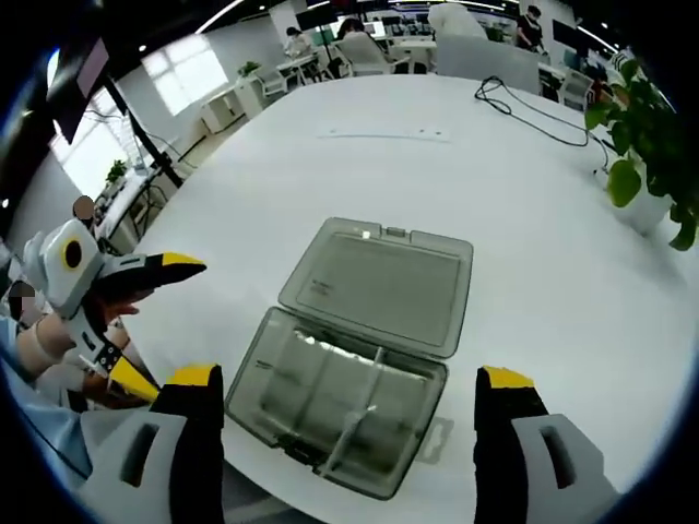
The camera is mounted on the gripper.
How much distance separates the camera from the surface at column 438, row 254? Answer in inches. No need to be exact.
8

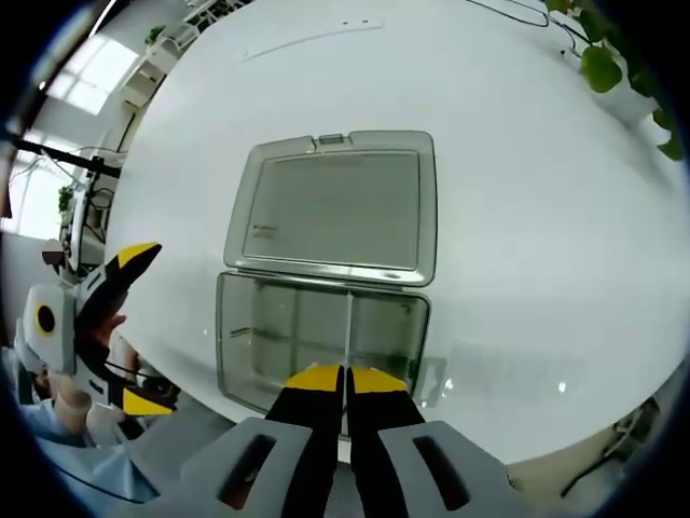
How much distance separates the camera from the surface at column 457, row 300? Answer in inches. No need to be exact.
6

